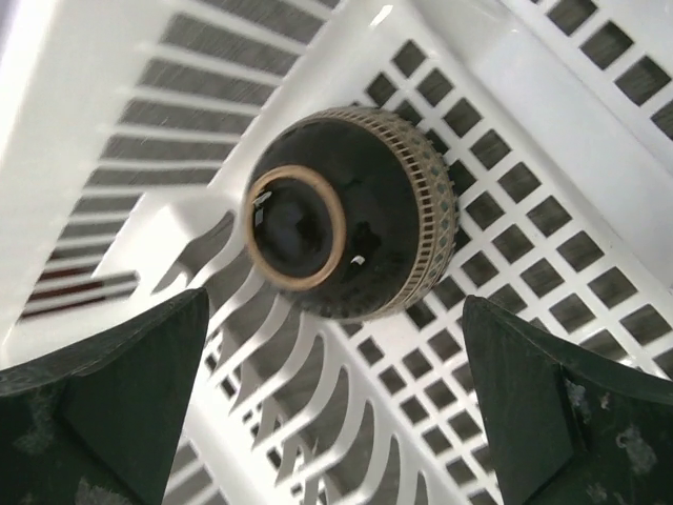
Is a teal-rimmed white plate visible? no
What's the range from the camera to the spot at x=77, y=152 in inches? 7.6
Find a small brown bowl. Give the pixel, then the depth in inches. x=354, y=226, 7.4in
